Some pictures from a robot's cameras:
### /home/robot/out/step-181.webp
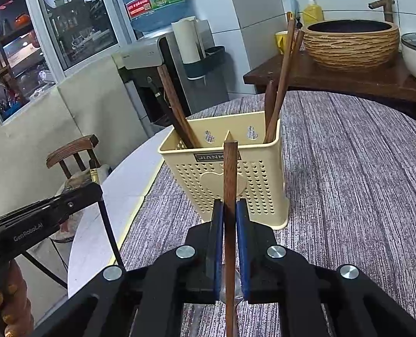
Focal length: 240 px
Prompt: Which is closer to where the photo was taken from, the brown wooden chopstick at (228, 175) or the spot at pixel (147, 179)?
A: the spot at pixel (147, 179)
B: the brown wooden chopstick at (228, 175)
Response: B

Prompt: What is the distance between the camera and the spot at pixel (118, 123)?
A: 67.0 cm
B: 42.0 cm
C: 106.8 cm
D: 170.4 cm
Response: C

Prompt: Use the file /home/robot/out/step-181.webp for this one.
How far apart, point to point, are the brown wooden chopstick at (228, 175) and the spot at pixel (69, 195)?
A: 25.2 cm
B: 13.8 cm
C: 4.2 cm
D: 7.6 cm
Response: B

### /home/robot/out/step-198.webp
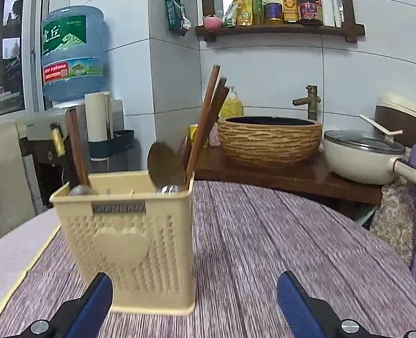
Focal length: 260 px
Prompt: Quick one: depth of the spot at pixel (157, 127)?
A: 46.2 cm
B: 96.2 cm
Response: B

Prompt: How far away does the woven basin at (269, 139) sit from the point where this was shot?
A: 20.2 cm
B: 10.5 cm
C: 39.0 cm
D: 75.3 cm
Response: D

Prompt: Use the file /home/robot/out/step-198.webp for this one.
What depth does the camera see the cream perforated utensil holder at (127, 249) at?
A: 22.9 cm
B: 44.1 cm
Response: A

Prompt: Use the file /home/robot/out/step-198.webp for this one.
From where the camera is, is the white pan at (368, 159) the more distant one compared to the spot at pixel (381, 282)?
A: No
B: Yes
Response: B

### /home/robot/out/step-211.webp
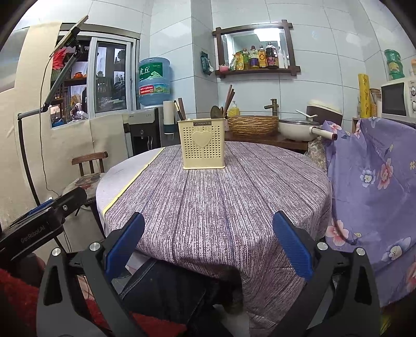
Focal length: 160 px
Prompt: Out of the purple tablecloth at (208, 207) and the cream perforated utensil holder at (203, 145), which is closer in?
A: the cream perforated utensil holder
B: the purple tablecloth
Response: B

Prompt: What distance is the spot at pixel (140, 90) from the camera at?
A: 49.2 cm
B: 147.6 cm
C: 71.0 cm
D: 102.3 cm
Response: D

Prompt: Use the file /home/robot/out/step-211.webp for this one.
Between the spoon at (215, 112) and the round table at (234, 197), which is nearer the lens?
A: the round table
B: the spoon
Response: A

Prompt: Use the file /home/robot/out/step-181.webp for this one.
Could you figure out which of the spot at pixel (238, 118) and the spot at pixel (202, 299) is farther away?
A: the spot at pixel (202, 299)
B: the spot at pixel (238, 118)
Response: B

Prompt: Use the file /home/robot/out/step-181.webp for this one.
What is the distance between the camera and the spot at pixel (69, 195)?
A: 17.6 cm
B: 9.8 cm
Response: A

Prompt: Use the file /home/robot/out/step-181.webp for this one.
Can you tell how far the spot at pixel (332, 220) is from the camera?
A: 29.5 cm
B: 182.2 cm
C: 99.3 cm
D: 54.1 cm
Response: A

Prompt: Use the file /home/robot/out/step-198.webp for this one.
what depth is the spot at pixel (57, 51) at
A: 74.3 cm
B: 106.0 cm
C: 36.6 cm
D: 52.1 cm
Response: A

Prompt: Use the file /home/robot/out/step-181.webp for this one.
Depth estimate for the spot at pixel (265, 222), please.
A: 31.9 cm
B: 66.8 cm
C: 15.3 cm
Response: A

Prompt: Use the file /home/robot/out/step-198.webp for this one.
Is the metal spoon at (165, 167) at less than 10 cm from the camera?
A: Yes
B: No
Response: B

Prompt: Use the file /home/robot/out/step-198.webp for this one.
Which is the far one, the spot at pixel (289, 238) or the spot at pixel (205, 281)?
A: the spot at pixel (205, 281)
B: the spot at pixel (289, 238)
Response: B

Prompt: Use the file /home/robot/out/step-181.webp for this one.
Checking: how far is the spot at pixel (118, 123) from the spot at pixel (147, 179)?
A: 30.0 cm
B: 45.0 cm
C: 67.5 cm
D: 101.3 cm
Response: C

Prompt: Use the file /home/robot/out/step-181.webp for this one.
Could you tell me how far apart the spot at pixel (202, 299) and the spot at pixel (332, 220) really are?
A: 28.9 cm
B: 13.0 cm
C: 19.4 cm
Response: A

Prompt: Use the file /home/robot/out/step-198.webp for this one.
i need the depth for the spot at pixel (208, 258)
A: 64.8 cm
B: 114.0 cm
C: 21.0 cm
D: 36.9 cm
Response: D

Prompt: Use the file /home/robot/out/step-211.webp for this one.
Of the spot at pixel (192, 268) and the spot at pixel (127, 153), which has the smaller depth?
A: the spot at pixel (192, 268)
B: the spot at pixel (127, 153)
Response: A

